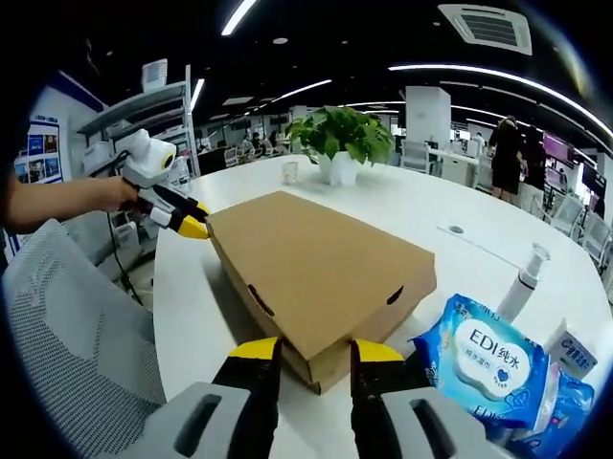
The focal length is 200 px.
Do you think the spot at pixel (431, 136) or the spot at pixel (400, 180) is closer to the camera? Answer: The spot at pixel (400, 180) is nearer.
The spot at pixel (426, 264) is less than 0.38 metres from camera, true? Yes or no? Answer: yes
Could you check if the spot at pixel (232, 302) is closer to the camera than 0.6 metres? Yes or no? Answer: yes
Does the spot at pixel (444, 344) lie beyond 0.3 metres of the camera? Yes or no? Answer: no
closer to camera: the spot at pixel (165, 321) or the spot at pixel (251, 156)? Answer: The spot at pixel (165, 321) sits closer.
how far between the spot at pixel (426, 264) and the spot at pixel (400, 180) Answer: My estimate is 0.748 metres.
